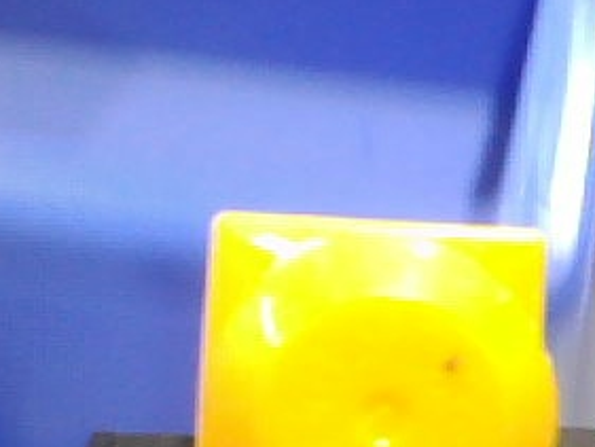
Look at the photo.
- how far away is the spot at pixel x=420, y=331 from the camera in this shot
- roughly 0.08 m
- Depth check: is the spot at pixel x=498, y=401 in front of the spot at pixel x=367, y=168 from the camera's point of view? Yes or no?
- yes
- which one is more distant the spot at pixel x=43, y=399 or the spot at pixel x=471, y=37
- the spot at pixel x=471, y=37
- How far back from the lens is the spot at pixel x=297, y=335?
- roughly 0.08 m
